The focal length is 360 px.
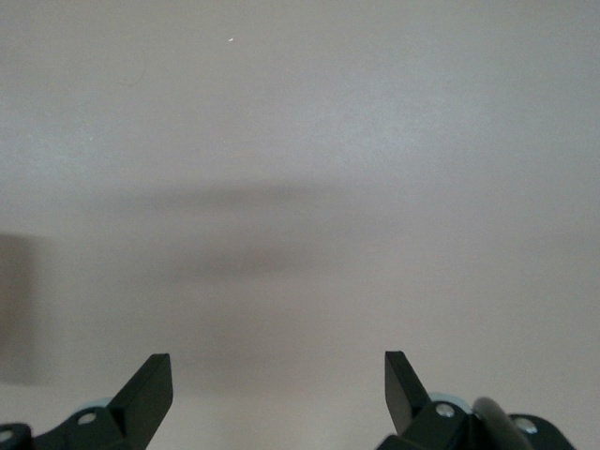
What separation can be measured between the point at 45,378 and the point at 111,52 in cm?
52.7

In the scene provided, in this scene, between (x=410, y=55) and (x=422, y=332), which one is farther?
(x=422, y=332)

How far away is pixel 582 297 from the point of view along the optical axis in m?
0.518

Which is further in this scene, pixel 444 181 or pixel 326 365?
pixel 326 365

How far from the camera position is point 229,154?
0.510 meters

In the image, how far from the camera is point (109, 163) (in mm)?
523

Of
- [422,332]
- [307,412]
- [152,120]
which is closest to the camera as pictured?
[152,120]

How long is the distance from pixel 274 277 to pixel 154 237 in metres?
0.188

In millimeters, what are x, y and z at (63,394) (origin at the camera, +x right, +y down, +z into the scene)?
(-399, 280, 599)

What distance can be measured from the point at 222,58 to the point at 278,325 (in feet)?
1.282

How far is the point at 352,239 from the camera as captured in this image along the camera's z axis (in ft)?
1.714

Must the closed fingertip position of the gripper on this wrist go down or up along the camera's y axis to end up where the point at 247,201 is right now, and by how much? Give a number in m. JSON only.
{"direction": "up", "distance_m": 0.096}

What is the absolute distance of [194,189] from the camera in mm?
523

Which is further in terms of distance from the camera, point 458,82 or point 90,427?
point 458,82

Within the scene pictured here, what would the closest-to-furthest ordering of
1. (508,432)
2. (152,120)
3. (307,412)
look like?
(508,432)
(152,120)
(307,412)

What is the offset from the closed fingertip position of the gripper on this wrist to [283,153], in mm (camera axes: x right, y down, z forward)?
(-15, -162, 342)

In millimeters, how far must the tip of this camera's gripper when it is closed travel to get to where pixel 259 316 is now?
400

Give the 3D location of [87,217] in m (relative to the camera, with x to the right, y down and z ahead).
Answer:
(-0.322, -0.014, 0.540)

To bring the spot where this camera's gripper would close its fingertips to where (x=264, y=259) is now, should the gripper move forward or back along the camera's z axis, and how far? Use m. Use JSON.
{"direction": "forward", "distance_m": 0.372}

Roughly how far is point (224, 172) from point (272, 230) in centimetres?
10.6

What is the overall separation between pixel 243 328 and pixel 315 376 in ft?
0.446

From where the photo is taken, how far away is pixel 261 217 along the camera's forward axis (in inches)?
20.65

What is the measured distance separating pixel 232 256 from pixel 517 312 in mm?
429

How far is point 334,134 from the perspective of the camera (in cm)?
49.7

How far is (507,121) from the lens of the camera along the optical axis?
48.1 cm

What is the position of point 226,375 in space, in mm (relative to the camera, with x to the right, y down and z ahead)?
(-121, 237, 574)

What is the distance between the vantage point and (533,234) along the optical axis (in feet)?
1.660
